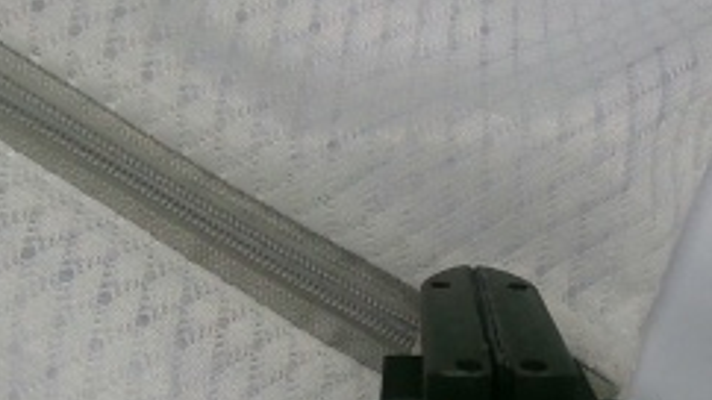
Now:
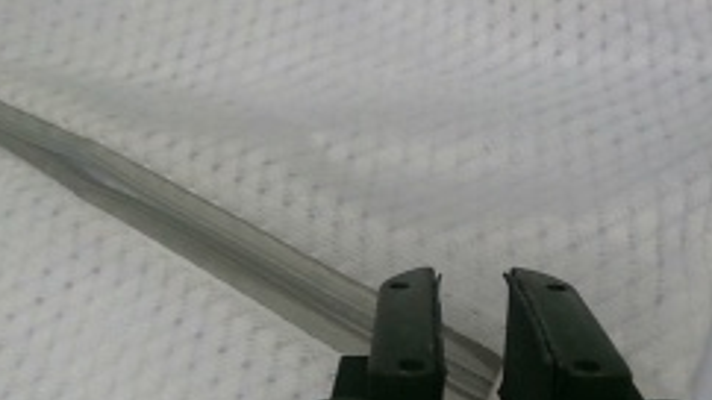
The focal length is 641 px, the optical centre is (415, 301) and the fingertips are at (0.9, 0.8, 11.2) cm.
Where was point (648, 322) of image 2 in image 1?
[603, 253]
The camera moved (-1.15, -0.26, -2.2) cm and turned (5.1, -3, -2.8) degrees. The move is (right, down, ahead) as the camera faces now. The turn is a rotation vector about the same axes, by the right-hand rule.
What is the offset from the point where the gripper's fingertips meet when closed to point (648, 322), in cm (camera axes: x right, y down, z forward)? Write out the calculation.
In image 1: (603, 253)
Lens distortion: small
Corrected for the turn = (603, 253) rotated by (-5.1, 3, 2.8) degrees = (640, 320)
Shift in x = 640 - 648 = -8 px, too small to triangulate
Depth ≈ 14.0 cm
Right of the camera = (x - centre x) × depth / focal length = (648 - 415) × 14.0 / 641 = 5.1 cm
Down from the camera = (y - centre y) × depth / focal length = (322 - 301) × 14.0 / 641 = 0.5 cm
Offset = (right, down, depth) - fingertips = (5.1, 0.5, 14.0) - (0.9, 0.8, 11.2) = (4.2, -0.3, 2.8) cm
Is that point where the fingertips would close? no
